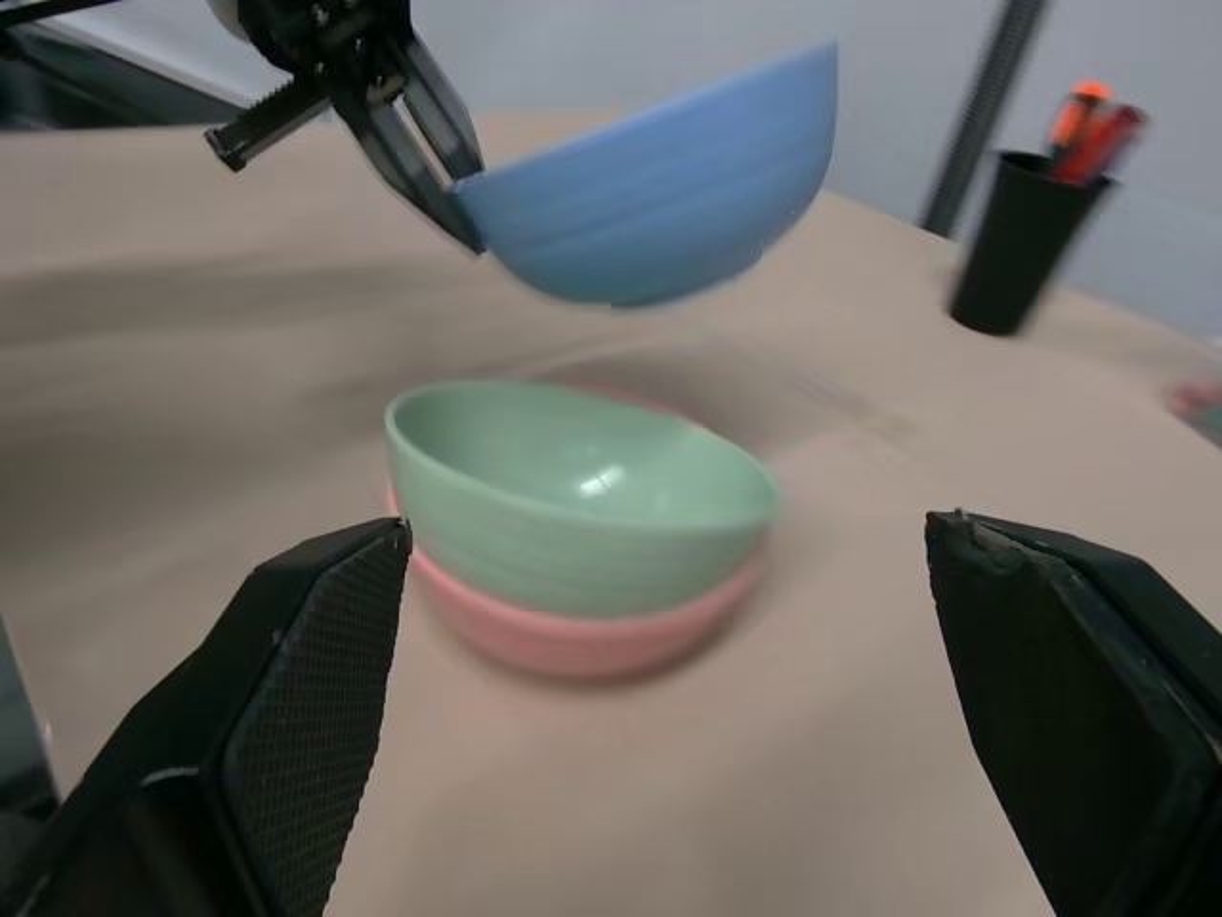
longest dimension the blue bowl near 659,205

12.7 cm

